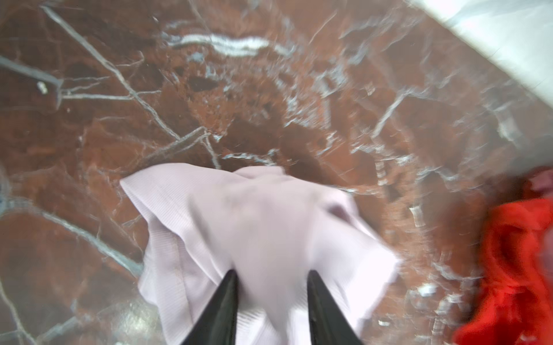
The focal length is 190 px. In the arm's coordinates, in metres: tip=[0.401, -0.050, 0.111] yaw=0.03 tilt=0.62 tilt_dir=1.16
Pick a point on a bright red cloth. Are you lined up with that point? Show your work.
Bright red cloth: at (505, 286)
Going straight down, the gripper lands at: (243, 236)
Error right in the picture ≈ 0.343 m
Error up in the picture ≈ -0.079 m
Picture right, in the arm's axes = (cos(yaw), sin(yaw)) = (cos(0.03), sin(0.03)) = (1.000, 0.030)
Picture up, in the arm's axes = (-sin(yaw), cos(yaw)) = (-0.030, 1.000)
Move = error right × picture right + error up × picture up = 0.343 × (1.000, 0.030) + (-0.079) × (-0.030, 1.000) = (0.345, -0.069) m
Goal = tip + move = (0.401, -0.050) + (0.345, -0.069) = (0.746, -0.119) m
Length of the move = √(0.345² + (-0.069)²) = 0.352 m
Lined up (within 0.02 m)? 0.352 ≥ 0.02, so no
